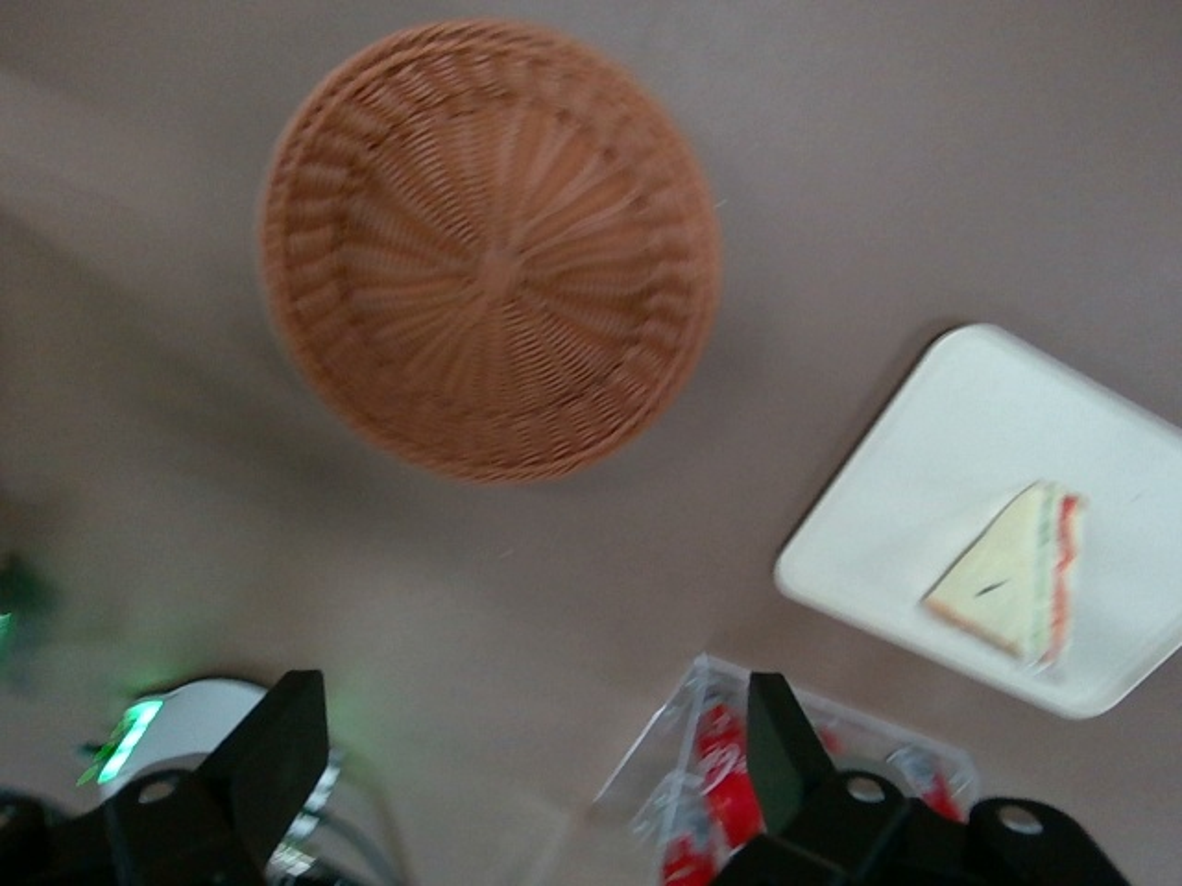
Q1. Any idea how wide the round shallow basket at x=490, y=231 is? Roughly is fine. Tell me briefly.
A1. The breadth of the round shallow basket at x=490, y=231 is about 287 mm.

